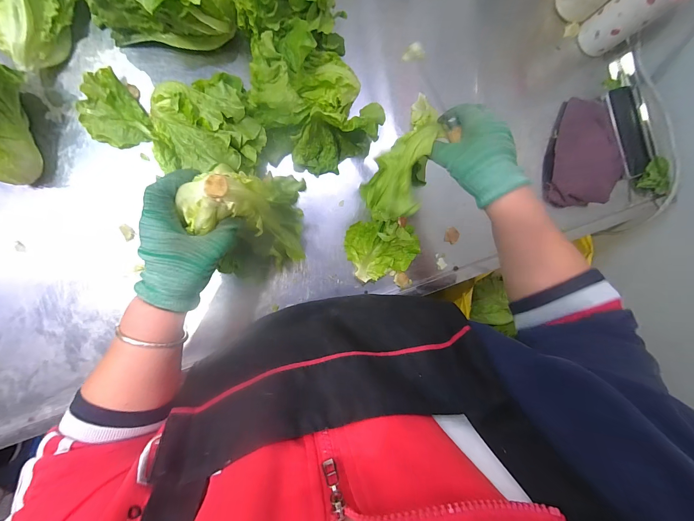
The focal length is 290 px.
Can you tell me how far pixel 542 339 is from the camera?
0.310 meters

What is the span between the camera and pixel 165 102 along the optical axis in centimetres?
36.8

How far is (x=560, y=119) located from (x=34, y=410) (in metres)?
0.939

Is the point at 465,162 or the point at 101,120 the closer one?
the point at 465,162

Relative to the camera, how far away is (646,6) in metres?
0.434

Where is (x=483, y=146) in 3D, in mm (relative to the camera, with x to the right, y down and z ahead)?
(142, -118, 306)

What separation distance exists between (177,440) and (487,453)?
202mm

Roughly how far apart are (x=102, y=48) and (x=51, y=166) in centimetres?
18.1

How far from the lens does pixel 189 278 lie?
27.4 cm

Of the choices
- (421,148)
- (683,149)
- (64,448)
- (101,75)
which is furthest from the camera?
(683,149)

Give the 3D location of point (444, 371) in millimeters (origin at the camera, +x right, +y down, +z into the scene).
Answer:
(71, 81, 215)

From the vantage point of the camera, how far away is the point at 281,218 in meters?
0.367

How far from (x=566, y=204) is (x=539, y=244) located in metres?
0.309

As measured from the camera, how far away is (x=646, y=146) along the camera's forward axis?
0.558m

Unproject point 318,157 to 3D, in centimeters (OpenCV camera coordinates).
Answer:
(-4.3, -15.5, 44.3)

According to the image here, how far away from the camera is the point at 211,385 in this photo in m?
0.262

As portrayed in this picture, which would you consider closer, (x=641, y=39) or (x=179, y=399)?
(x=179, y=399)

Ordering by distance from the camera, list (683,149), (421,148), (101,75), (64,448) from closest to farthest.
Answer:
(64,448)
(421,148)
(101,75)
(683,149)

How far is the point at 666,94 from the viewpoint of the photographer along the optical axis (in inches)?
20.95

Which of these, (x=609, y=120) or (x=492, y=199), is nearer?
(x=492, y=199)

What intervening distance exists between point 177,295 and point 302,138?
0.863ft

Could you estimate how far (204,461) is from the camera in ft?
0.621

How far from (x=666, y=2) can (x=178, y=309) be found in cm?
76.1
